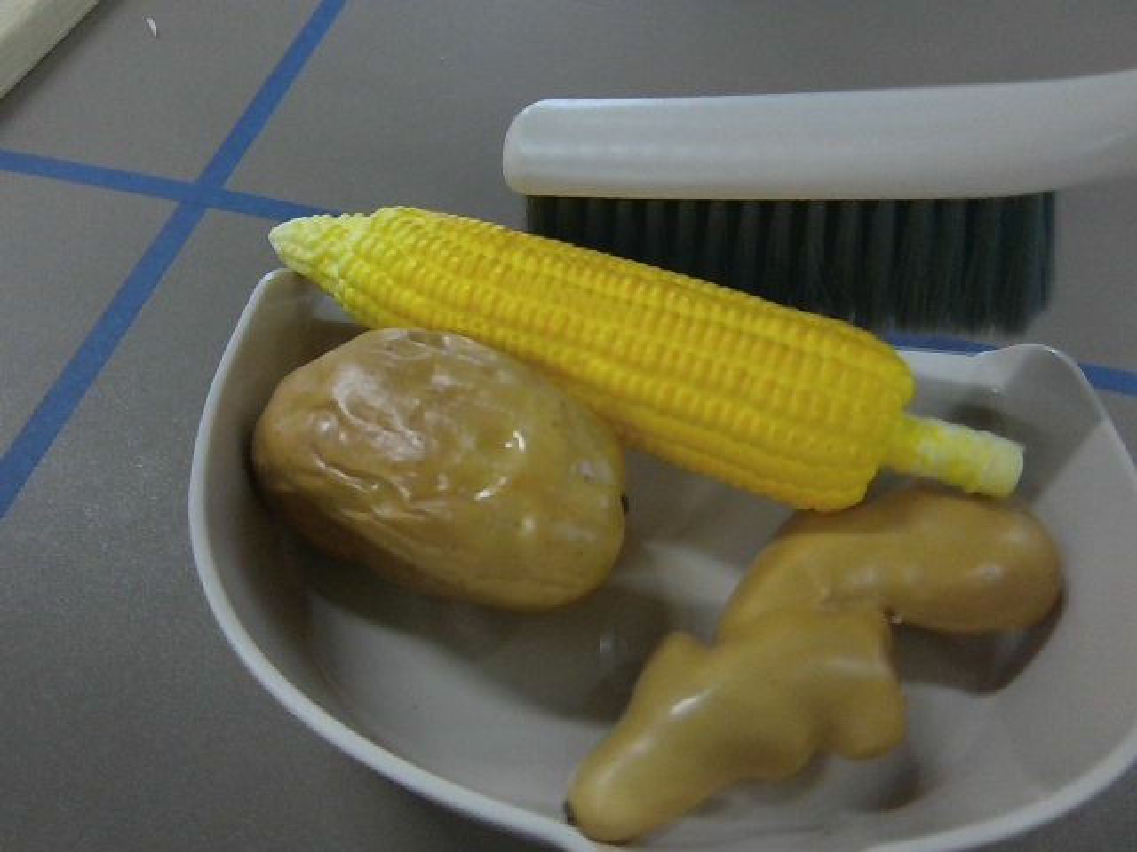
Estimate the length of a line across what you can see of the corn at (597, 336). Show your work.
Physical size ≈ 19.4 cm
Opposite edges: (281, 225), (1015, 484)
Size in the image = √((1015 - 281)² + (484 - 225)²) = 778 px
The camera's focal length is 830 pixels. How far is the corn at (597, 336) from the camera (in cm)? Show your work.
Depth = focal length × physical size / size in the image = 830 × 19.4 / 778 = 20.7 cm
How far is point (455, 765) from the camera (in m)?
0.19
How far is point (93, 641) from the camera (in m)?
0.20
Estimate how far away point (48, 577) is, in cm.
21.1
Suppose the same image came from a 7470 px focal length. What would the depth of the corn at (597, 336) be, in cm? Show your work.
Depth = focal length × physical size / size in the image = 7470 × 19.4 / 778 = 186.3 cm
